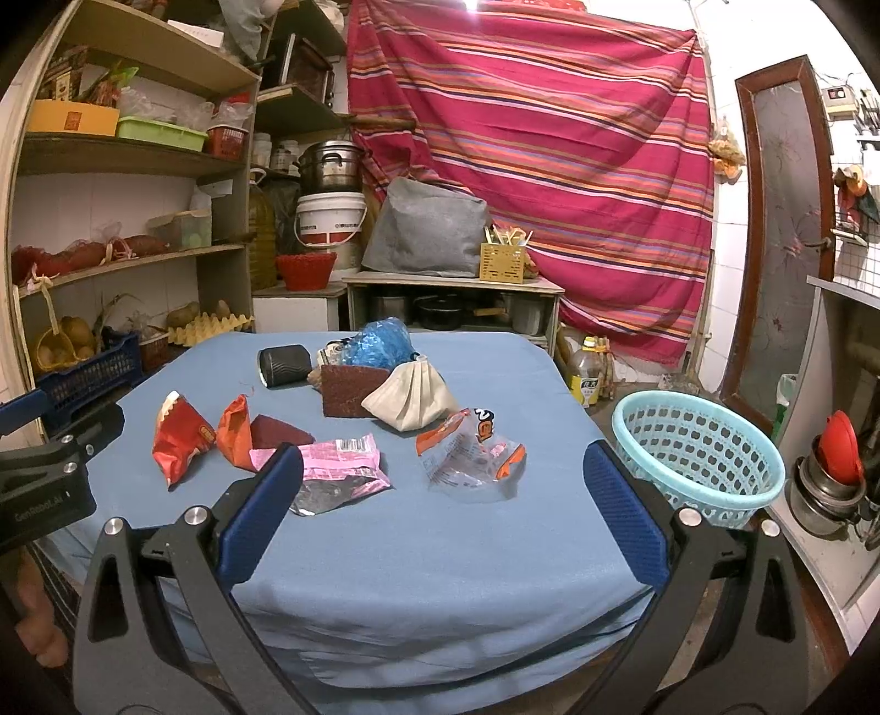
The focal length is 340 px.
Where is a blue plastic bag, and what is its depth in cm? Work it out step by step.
Location: (383, 344)
Edge pixels: (341, 358), (409, 337)
Size in the image = √((409 - 341)² + (358 - 337)²) = 71 px
Real size ≈ 9.0 cm
Distance = focal length × real size / size in the image = 340 × 9.0 / 71 = 43.1 cm
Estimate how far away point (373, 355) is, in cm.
40.6
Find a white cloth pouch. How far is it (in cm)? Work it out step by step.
Location: (413, 395)
Edge pixels: (377, 417), (442, 379)
Size in the image = √((442 - 377)² + (417 - 379)²) = 75 px
Real size ≈ 8.7 cm
Distance = focal length × real size / size in the image = 340 × 8.7 / 75 = 39.4 cm
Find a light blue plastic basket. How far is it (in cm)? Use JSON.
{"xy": [710, 460], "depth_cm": 37.0}
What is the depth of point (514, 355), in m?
0.609
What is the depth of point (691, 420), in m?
0.399
